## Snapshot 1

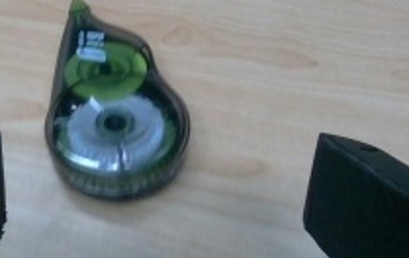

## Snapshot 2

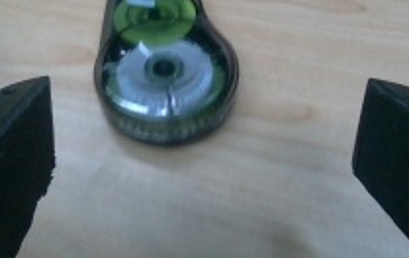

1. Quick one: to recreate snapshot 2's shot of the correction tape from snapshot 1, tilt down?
yes
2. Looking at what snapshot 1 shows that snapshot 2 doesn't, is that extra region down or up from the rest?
up
